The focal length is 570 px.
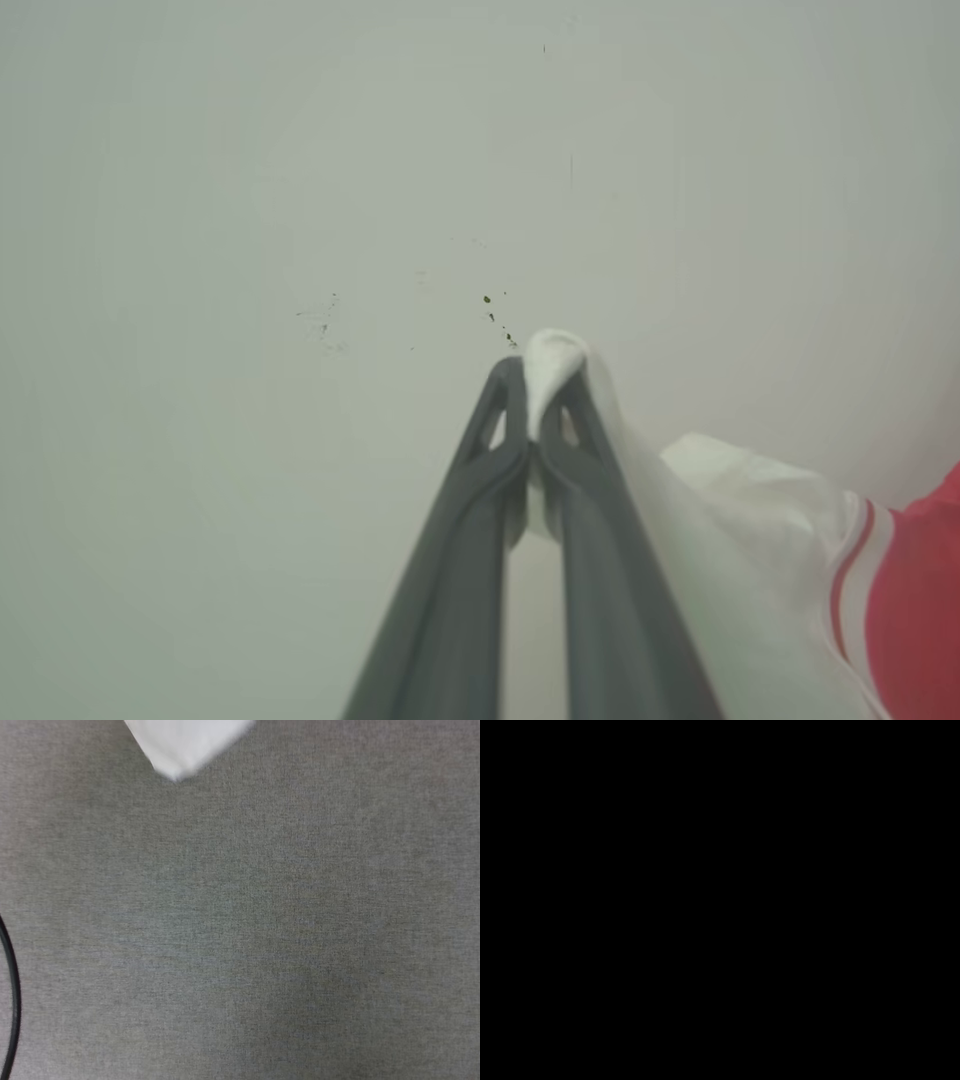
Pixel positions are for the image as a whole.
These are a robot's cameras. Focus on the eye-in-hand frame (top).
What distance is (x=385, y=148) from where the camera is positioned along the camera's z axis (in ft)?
1.23

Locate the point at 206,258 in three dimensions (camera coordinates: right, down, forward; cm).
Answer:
(-16.9, -6.4, 37.7)

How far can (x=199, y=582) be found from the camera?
350 millimetres

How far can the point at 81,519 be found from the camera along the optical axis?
0.37 meters

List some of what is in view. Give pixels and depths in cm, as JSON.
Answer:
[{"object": "plain pale wall", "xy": [167, 224], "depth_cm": 37.5}]

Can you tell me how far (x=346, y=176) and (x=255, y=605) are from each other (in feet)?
0.86

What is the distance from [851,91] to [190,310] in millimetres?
480

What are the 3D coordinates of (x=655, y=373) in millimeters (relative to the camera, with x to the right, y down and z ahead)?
(129, 10, 408)

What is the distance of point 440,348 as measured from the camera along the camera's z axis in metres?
0.39

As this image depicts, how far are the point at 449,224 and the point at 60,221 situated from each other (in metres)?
0.24

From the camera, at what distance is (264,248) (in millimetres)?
378

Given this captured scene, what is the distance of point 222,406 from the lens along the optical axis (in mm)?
378

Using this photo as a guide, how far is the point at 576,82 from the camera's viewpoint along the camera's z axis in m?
0.38

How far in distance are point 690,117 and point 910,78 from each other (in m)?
0.17

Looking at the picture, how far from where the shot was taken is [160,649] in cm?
34.4
